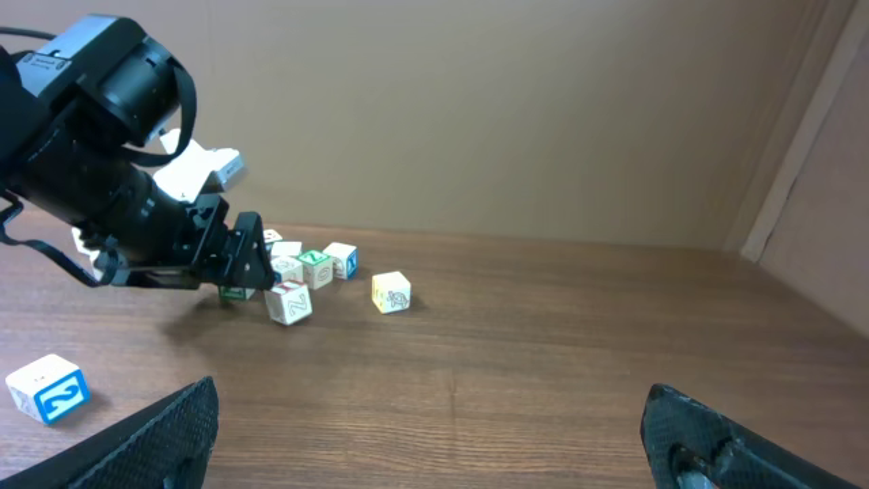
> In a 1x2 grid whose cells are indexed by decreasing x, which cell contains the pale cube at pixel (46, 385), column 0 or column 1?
column 1
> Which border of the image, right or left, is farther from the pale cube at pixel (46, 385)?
right
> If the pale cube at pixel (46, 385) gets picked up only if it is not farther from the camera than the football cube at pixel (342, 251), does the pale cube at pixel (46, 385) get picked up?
yes
